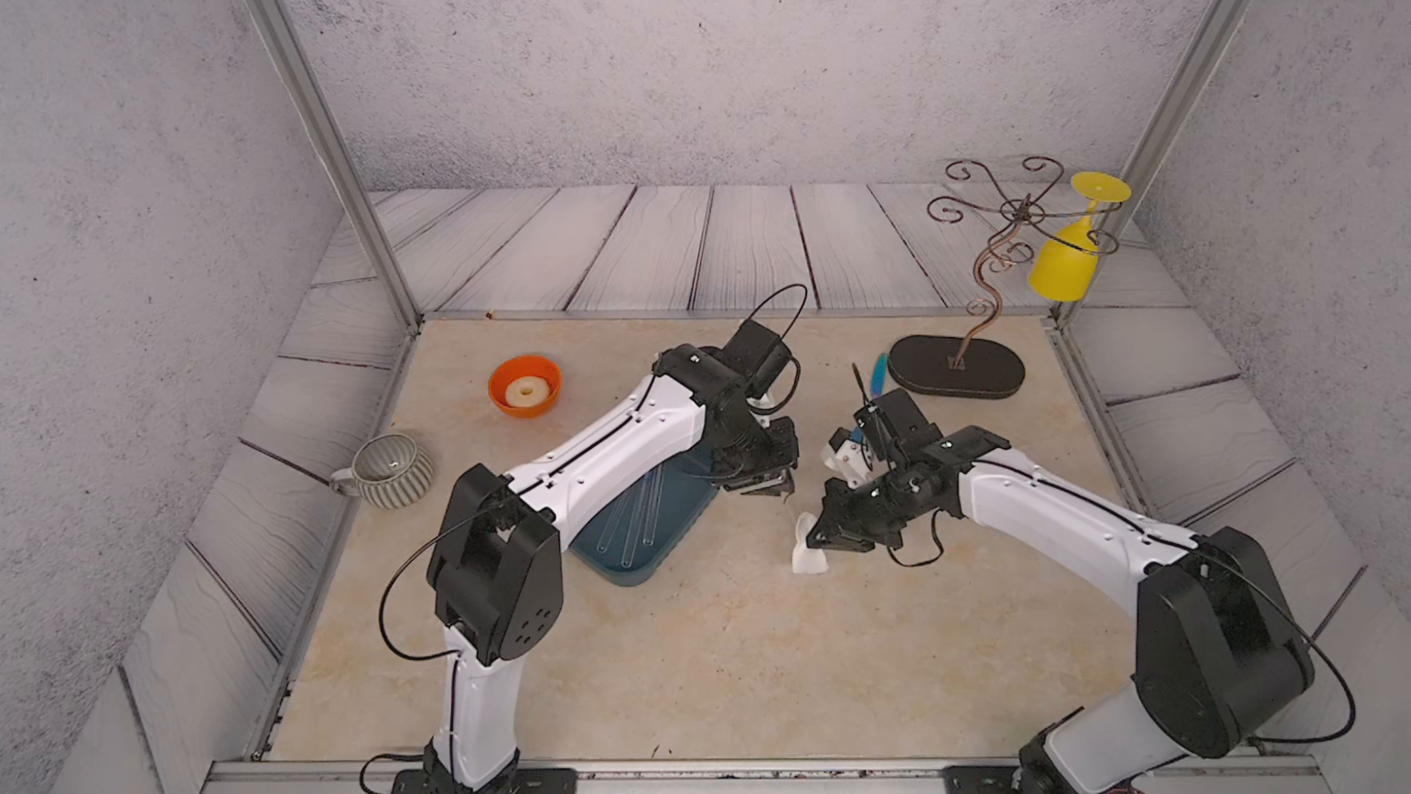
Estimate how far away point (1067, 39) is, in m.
0.908
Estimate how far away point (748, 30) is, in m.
0.904
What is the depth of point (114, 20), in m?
0.648
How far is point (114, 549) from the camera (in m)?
0.639
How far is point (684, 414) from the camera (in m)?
0.593
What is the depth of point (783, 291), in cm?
74.6
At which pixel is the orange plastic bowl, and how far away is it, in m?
(523, 386), 1.086 m
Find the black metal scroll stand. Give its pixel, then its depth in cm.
(973, 367), 112.9 cm
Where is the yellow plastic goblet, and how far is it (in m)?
(1064, 267), 0.988 m
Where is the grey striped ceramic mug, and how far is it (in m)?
(375, 474), 1.008 m
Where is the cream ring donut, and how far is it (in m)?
(522, 391), 1.077 m
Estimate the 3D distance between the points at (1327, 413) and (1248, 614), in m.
0.427
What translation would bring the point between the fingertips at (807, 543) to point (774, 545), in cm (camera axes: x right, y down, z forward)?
-2.9, 3.0, 10.5
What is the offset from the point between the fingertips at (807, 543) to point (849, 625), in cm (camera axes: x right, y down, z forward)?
5.9, 11.4, 3.4
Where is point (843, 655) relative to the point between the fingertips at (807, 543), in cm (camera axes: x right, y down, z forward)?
4.6, 14.1, 1.0
